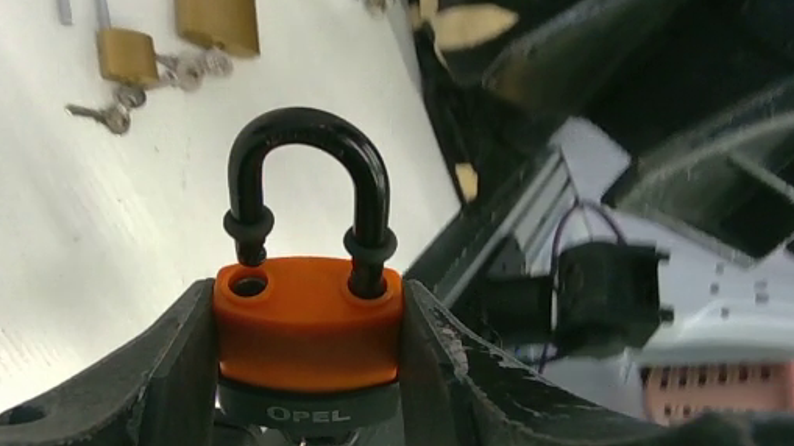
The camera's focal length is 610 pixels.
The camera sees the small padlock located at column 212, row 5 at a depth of 368 millimetres.
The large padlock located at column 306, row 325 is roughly 39 millimetres across.
